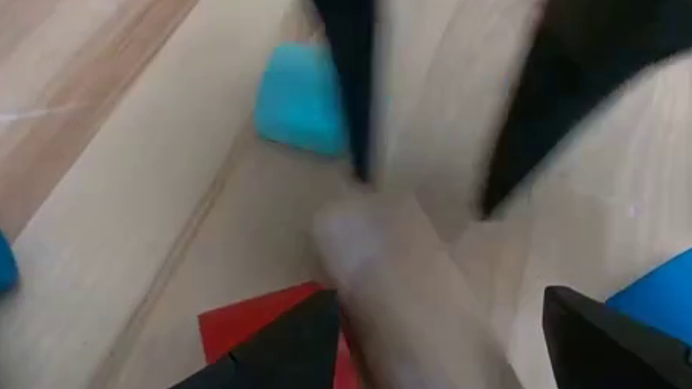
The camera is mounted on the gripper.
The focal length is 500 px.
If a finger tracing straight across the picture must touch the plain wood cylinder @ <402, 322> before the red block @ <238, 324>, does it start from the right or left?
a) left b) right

b) right

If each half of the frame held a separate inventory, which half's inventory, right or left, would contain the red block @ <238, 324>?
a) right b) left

b) left

